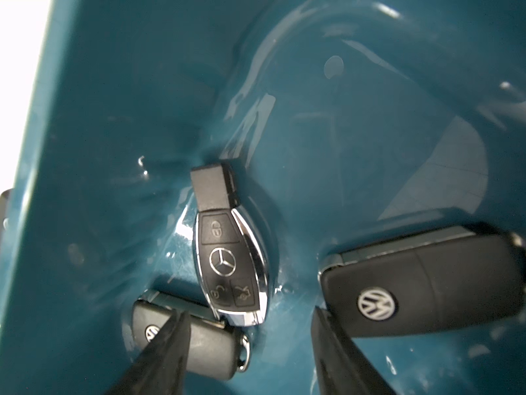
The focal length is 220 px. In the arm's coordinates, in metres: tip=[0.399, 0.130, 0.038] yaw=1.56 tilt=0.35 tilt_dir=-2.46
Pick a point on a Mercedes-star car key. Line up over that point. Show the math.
Mercedes-star car key: at (228, 267)
Spot straight below the gripper: (253, 310)
Gap right in the picture ≈ -0.012 m
Gap up in the picture ≈ 0.019 m
Picture right, in the arm's axes = (cos(yaw), sin(yaw)) = (cos(1.56), sin(1.56)) = (0.011, 1.000)
Picture up, in the arm's axes = (-sin(yaw), cos(yaw)) = (-1.000, 0.011)
Move = gap right · picture right + gap up · picture up = -0.012 · (0.011, 1.000) + 0.019 · (-1.000, 0.011) = (-0.019, -0.012) m
New position = tip + move = (0.399, 0.130) + (-0.019, -0.012) = (0.380, 0.118) m
Distance to move = √((-0.019)² + (-0.012)²) = 0.022 m
Lined up before the move (within 0.02 m)? 0.022 ≥ 0.02, so no
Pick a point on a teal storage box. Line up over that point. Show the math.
Teal storage box: at (78, 137)
Spot straight below the gripper: (253, 310)
Gap right in the picture ≈ -0.037 m
Gap up in the picture ≈ 0.071 m
Picture right, in the arm's axes = (cos(yaw), sin(yaw)) = (cos(1.56), sin(1.56)) = (0.011, 1.000)
Picture up, in the arm's axes = (-sin(yaw), cos(yaw)) = (-1.000, 0.011)
Move = gap right · picture right + gap up · picture up = -0.037 · (0.011, 1.000) + 0.071 · (-1.000, 0.011) = (-0.071, -0.036) m
New position = tip + move = (0.399, 0.130) + (-0.071, -0.036) = (0.328, 0.094) m
Distance to move = √((-0.071)² + (-0.036)²) = 0.080 m
Lined up before the move (within 0.02 m)? 0.080 ≥ 0.02, so no
